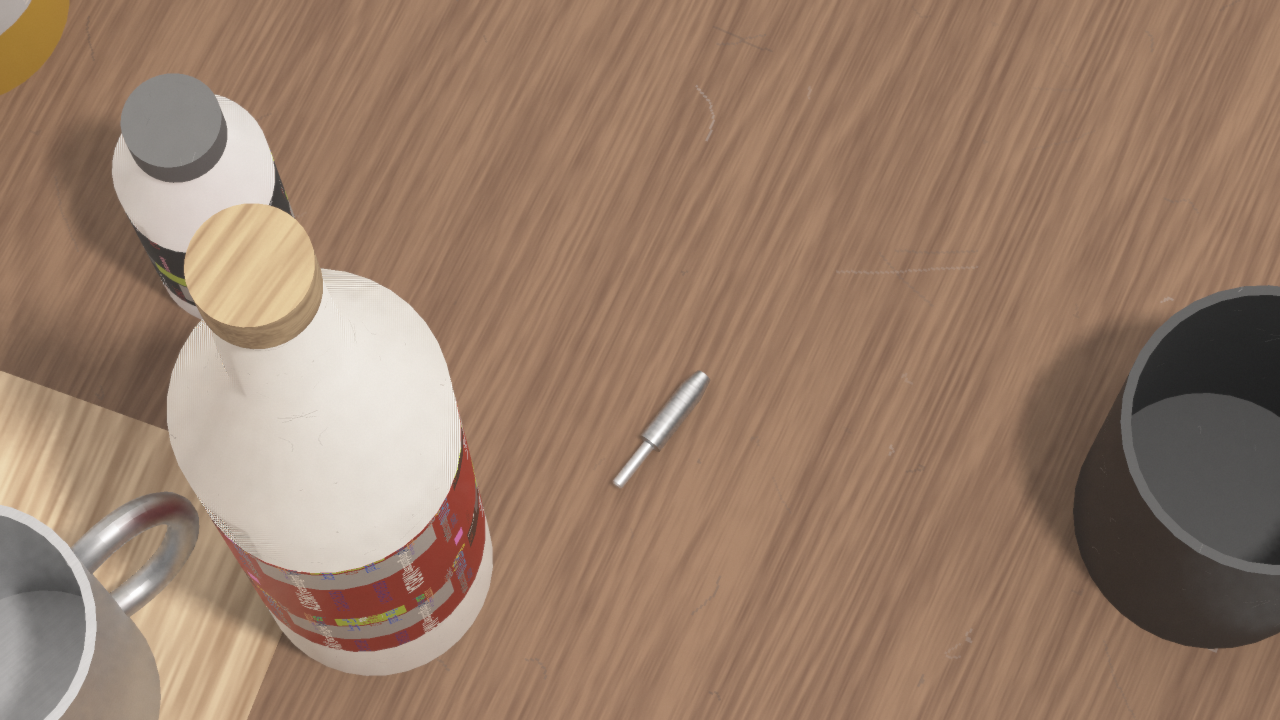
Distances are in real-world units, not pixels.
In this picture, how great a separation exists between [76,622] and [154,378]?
86 millimetres

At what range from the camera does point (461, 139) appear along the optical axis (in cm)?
100.6

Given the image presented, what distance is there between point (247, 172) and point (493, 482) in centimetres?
13.9

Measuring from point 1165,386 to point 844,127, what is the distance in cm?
14.3

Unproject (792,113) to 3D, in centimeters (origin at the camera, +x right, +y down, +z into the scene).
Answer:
(5.2, -8.4, 100.7)

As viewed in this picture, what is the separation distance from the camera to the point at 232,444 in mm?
751

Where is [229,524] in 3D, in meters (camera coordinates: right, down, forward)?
(-0.109, 0.044, 0.780)

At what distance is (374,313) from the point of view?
0.762 metres

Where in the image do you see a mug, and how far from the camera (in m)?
(59,619), 0.955 m

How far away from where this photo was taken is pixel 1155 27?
1015 millimetres

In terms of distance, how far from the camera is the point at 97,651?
0.848m

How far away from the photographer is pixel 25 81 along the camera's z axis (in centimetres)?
101.4

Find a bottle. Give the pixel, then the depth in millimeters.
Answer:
(187, 169), 876 millimeters

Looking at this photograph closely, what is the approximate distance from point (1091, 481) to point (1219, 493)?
0.062 m

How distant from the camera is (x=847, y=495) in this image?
0.968 metres

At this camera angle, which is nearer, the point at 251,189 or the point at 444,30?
the point at 251,189

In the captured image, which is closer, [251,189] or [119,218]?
[251,189]

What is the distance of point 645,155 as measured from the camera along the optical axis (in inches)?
39.50

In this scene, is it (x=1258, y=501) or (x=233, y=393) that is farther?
(x=1258, y=501)
